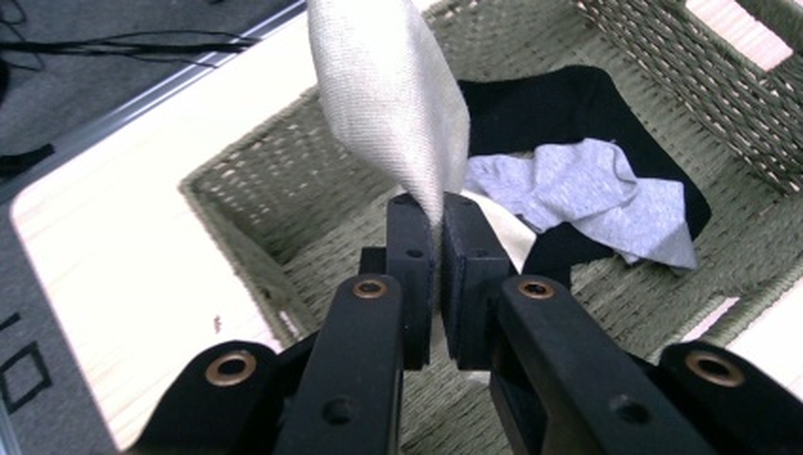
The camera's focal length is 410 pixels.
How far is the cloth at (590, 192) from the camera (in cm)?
32.0
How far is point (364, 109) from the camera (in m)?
0.100
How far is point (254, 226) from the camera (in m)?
0.335
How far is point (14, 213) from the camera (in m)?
0.383
